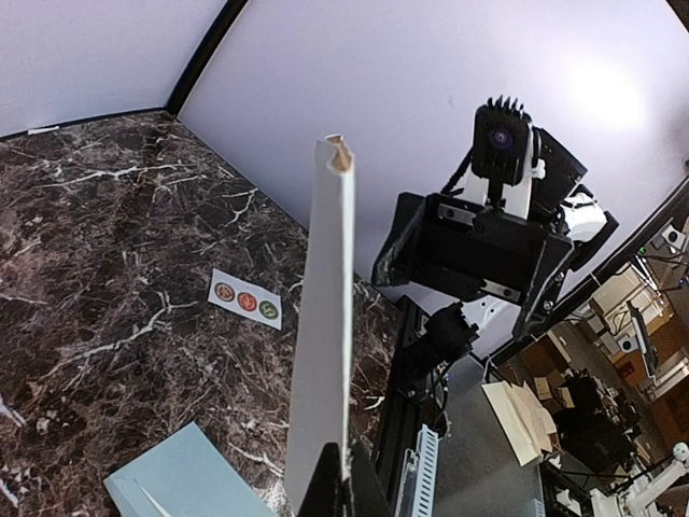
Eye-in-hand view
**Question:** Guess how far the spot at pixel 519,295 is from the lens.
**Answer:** 25.1 cm

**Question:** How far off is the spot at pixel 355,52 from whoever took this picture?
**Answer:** 67.0 cm

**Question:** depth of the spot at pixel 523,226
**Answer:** 22.6 cm

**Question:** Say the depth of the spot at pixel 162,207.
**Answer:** 52.9 cm

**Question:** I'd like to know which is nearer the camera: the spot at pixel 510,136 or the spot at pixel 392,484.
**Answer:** The spot at pixel 510,136

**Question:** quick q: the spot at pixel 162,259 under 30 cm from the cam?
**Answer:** No

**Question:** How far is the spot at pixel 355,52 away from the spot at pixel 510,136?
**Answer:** 58.8 cm

